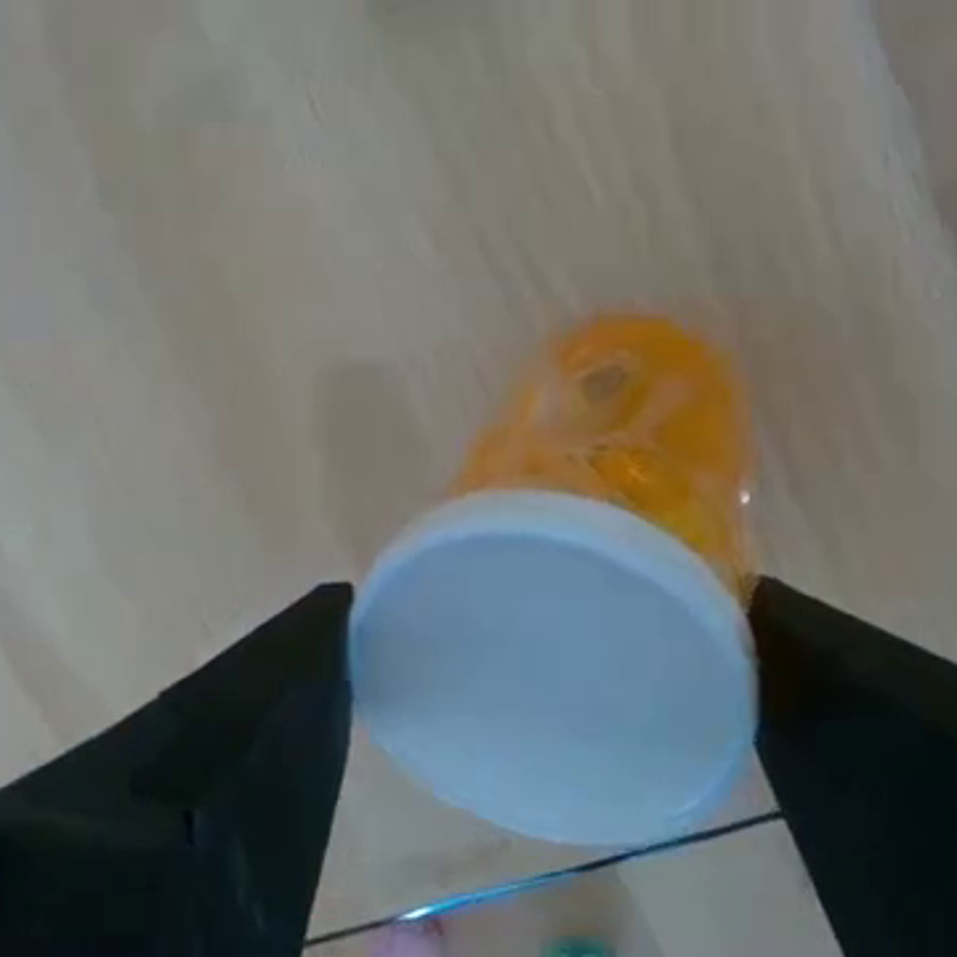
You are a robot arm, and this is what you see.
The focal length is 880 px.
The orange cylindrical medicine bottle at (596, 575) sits 3 cm from the gripper's fingertips.
